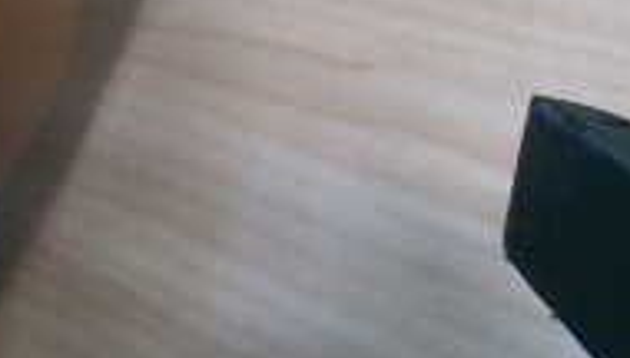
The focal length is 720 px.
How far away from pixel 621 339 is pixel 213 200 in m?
0.08

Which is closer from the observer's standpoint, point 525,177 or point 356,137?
point 525,177

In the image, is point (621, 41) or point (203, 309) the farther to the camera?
point (621, 41)

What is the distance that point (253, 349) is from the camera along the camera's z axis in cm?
13.5

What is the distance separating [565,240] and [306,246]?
59 millimetres

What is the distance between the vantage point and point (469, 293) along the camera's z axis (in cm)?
14.2

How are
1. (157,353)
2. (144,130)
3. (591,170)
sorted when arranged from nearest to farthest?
1. (591,170)
2. (157,353)
3. (144,130)

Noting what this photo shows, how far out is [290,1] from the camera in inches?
7.24

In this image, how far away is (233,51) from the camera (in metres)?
0.17

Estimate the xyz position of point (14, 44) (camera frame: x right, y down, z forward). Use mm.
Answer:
(-62, -28, 139)

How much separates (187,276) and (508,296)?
0.06 metres

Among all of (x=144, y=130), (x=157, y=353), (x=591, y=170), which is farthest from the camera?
(x=144, y=130)

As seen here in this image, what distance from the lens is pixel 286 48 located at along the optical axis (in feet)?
0.57

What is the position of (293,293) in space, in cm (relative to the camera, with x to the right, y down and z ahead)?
(-0.5, 2.1, 14.1)

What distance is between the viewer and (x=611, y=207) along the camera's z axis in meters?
0.09

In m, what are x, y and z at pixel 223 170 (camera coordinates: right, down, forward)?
(-0.020, -0.002, 0.155)

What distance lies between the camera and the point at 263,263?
0.14 meters

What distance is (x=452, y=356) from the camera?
13.6 centimetres

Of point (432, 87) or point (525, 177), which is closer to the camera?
point (525, 177)

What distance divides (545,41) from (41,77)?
116 millimetres

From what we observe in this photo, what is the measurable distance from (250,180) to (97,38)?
5.5 centimetres

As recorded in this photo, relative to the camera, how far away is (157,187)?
0.15 m

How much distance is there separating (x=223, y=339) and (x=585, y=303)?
6.5cm
